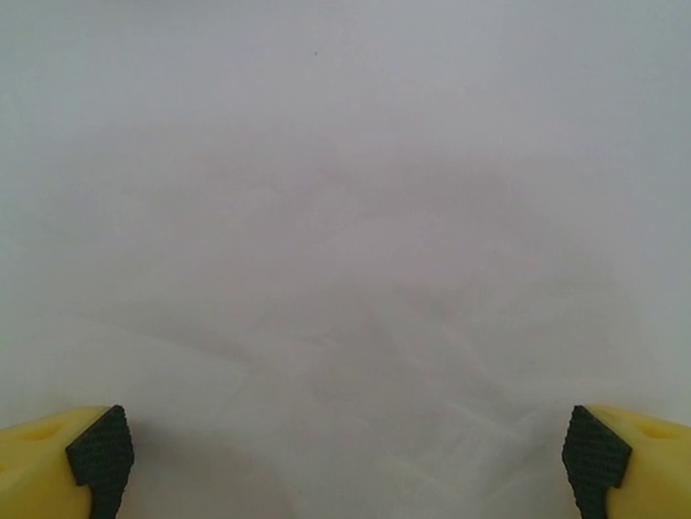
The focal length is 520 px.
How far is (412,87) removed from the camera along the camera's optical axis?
0.12m

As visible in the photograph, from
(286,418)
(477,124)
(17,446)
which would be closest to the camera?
(17,446)

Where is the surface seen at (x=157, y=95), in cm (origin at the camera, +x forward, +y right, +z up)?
(11.6, -4.3, 3.7)

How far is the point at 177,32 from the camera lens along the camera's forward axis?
122 mm

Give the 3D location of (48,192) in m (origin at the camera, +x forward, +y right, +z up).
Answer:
(0.106, -0.061, 0.014)

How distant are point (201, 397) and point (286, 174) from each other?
1.91 inches

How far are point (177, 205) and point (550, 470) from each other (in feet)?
0.29

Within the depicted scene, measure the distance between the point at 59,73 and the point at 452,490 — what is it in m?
0.12

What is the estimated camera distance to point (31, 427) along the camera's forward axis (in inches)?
3.21

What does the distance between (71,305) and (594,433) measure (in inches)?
3.77

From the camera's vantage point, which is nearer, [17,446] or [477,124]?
[17,446]

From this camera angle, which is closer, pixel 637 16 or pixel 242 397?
pixel 242 397

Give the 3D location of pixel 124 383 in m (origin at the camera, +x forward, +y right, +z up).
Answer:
(0.095, -0.040, -0.023)

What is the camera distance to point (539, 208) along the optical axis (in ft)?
0.37

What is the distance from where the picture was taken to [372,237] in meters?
0.11

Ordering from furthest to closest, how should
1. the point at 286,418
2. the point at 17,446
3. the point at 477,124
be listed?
the point at 477,124 > the point at 286,418 > the point at 17,446

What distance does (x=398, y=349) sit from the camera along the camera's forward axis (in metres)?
0.10

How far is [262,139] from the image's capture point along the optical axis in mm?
115

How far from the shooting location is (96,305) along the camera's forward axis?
100 millimetres

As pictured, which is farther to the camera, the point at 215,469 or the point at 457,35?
the point at 457,35

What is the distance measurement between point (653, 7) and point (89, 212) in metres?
0.14

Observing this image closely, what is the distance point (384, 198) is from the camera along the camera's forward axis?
0.368ft

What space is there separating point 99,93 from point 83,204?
2.7 centimetres
